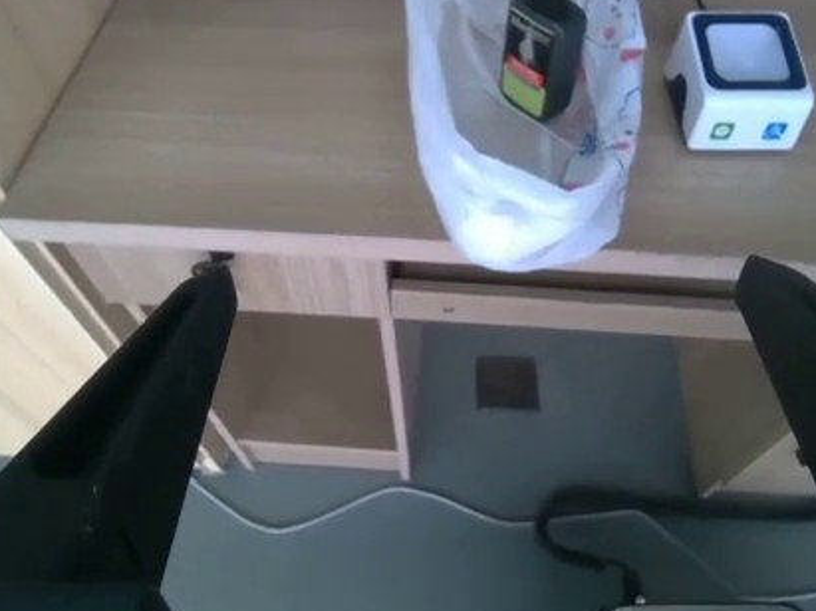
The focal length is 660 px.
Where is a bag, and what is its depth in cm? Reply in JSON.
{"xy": [527, 179], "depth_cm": 41.2}
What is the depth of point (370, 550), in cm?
104.6
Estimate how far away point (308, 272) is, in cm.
56.1
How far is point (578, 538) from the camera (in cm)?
105.7
